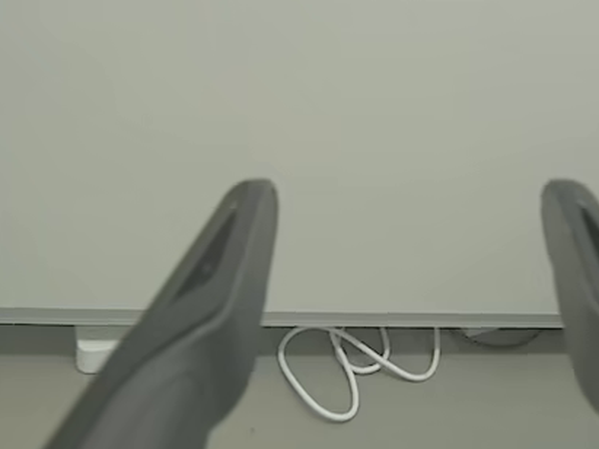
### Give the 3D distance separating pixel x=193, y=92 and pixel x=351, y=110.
approx 15.3 cm

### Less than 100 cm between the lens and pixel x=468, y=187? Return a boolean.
True

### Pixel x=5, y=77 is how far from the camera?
Looks like 69.0 cm.

